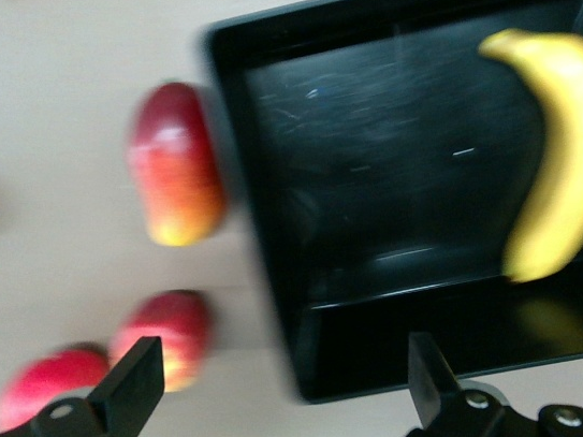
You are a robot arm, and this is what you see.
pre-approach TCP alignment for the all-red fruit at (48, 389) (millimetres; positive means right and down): (-198, +110)
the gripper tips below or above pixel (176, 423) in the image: above
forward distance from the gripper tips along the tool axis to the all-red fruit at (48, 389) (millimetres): 149
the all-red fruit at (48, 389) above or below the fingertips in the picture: below
